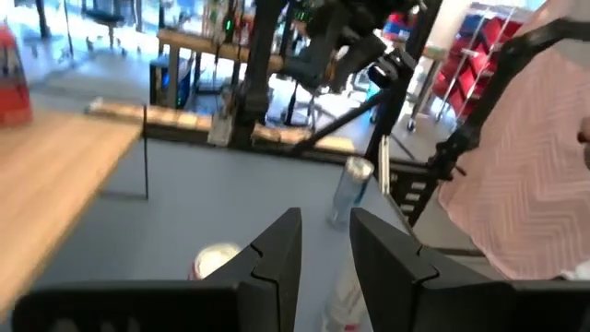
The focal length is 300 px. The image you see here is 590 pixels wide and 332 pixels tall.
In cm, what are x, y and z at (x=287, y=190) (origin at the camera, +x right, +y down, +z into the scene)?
(-2.4, 5.0, 66.9)

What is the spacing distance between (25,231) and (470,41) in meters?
4.419

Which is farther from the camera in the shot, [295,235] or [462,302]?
[295,235]

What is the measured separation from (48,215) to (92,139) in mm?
121

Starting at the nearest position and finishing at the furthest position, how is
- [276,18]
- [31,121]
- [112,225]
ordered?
[31,121], [112,225], [276,18]

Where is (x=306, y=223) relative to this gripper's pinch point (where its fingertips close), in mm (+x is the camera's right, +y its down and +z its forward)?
(7, 90, 475)

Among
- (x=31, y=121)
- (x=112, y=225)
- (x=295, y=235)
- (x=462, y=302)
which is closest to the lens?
(x=462, y=302)

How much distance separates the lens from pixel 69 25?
10.409 feet

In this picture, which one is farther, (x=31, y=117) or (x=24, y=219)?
(x=31, y=117)

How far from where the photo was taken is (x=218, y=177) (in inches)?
25.23

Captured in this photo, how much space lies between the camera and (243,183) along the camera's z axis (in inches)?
25.38

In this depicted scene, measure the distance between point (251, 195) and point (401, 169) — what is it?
1.588 feet

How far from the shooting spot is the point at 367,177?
54.1cm

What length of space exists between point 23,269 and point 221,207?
0.362 metres

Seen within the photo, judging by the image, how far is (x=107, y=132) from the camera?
0.349 meters

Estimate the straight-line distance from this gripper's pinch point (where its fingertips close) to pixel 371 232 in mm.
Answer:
29

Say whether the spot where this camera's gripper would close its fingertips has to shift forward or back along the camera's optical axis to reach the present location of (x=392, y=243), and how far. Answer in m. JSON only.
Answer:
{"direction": "back", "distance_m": 0.034}

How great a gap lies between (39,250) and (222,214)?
33.5cm

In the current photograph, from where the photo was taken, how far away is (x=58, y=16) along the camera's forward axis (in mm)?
3121

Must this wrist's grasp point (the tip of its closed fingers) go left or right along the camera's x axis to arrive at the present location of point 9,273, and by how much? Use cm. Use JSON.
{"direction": "left", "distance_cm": 19.6}

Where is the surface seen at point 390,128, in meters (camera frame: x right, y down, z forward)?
(0.239, -0.101, 0.771)

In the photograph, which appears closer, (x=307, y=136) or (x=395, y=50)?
(x=395, y=50)

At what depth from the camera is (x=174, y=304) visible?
35mm

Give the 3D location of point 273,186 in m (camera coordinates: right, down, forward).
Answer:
(-0.055, 0.042, 0.666)

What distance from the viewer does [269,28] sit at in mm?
624

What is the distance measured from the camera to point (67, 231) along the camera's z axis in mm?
234
